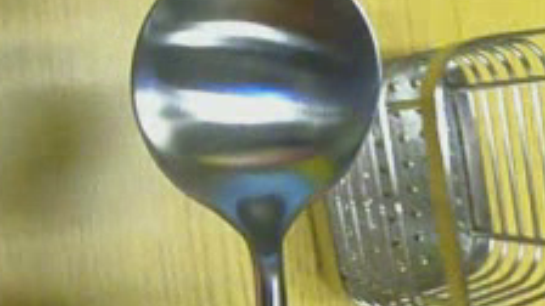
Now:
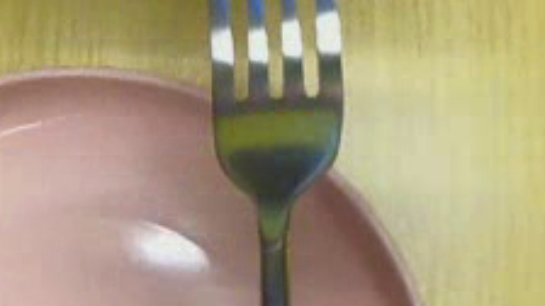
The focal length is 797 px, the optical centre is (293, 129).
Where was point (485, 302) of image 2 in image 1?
out of view
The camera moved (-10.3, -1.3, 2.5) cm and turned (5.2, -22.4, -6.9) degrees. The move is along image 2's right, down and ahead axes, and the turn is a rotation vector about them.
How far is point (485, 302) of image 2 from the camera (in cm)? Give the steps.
Same point in image 1: out of view, so can't triangulate
Depth ≈ 24.4 cm
